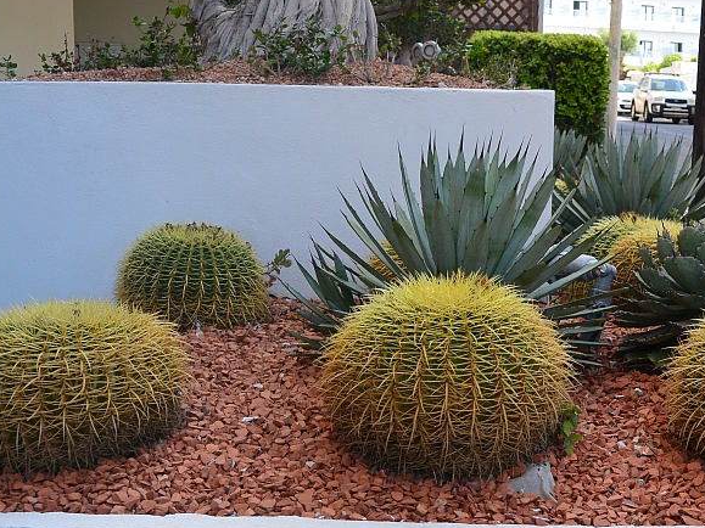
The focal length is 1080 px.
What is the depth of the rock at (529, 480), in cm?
212.0
